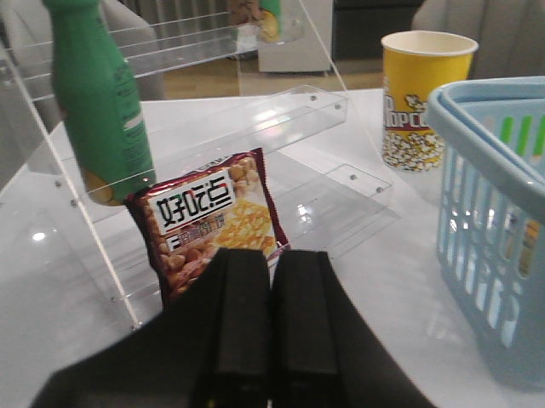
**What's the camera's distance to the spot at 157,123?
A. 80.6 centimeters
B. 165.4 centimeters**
A

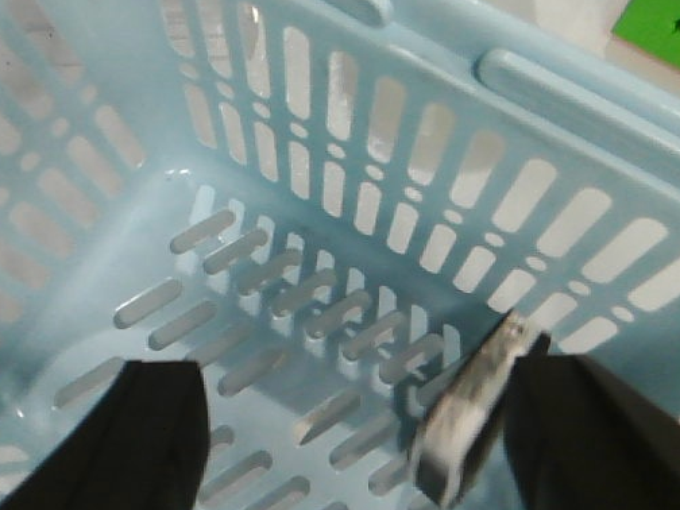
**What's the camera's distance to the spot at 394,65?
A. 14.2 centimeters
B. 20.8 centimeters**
B

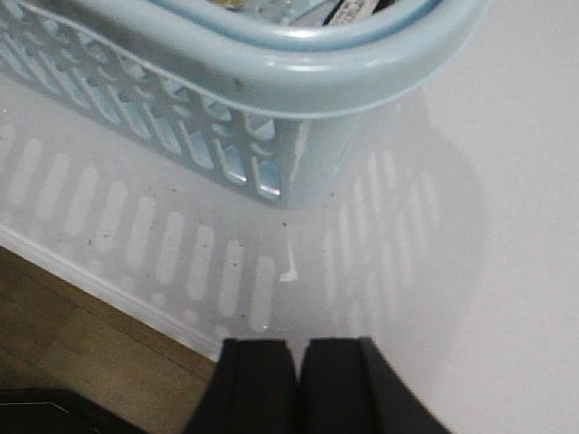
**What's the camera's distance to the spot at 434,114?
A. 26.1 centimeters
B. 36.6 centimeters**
B

